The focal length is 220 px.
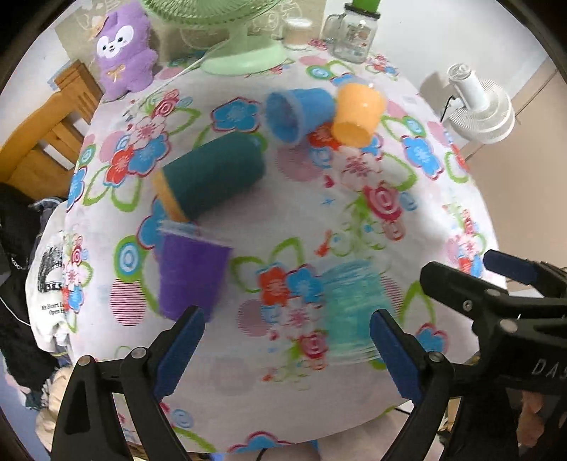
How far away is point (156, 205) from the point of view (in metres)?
0.231

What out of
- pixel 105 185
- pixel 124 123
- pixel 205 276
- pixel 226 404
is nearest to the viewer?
pixel 205 276

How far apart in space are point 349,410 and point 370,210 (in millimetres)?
237

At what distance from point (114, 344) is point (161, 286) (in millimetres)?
139

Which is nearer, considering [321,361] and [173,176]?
[173,176]

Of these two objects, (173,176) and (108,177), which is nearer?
(173,176)

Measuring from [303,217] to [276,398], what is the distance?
0.199 m

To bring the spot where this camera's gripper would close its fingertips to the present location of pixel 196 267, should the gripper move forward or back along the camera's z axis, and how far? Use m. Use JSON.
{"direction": "forward", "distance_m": 0.027}

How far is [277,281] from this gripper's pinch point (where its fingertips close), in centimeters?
8.9

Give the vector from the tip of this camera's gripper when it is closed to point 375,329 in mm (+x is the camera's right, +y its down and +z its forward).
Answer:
(49, 11, -24)

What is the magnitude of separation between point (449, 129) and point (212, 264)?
0.985 meters

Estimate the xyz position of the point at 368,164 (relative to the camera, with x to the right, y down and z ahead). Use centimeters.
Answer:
(11.0, -10.9, 25.9)

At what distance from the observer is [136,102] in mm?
273

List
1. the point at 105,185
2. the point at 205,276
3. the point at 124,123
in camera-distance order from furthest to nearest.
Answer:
1. the point at 124,123
2. the point at 105,185
3. the point at 205,276

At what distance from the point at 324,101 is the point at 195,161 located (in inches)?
6.59

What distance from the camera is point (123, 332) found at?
0.632 ft

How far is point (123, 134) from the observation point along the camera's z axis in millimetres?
256

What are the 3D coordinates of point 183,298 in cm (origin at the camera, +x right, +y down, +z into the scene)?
(-8.2, 4.1, 15.8)

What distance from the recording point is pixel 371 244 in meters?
0.233

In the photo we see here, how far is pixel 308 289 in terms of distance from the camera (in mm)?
219

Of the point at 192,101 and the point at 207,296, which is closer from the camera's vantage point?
the point at 207,296

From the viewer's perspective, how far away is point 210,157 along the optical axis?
0.189 meters

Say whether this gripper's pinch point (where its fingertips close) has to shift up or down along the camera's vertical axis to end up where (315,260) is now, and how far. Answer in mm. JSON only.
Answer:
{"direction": "up", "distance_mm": 20}

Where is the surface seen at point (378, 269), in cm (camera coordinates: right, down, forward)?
(10.4, 2.5, 22.7)

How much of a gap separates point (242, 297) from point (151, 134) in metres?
0.281

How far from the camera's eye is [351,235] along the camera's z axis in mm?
235

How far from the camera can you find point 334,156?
0.845 ft
